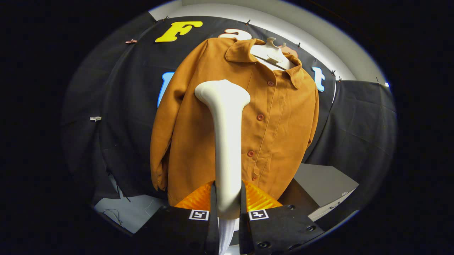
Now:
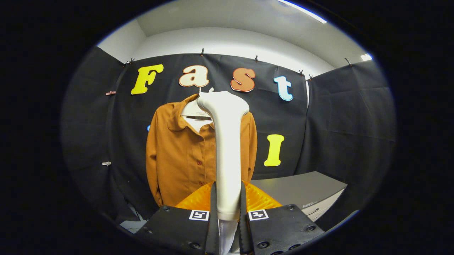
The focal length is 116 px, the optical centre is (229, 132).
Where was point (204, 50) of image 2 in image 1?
[250, 21]
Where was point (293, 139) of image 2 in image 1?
hidden
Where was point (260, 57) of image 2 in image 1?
[302, 45]
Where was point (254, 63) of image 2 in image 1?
[296, 48]
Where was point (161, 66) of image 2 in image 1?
[200, 22]
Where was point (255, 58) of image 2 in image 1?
[298, 44]
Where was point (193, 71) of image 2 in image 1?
[236, 33]
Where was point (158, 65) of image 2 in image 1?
[196, 22]
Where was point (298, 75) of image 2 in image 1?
[330, 74]
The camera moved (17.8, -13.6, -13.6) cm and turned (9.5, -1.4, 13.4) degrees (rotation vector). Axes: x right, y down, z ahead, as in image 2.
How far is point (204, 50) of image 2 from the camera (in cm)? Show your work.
Same point in image 1: (250, 21)
Lens distortion: too large to triangulate
Estimated depth ≈ 78.9 cm
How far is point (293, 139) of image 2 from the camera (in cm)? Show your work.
Same point in image 1: hidden, so can't triangulate
Estimated depth ≈ 95.9 cm
